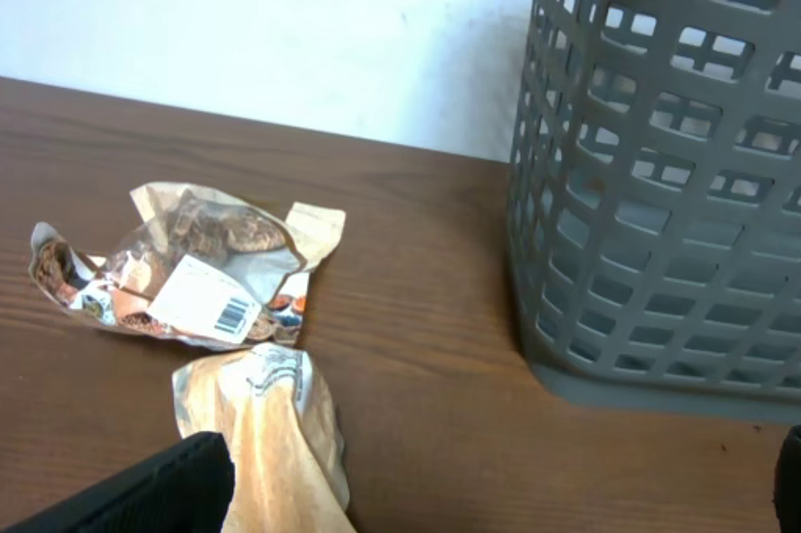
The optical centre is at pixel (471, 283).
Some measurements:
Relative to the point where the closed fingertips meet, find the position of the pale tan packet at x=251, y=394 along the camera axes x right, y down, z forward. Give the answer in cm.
(-9.4, 1.4, 12.3)
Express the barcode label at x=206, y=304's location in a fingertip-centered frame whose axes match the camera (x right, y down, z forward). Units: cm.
(-14.3, -2.2, 17.9)
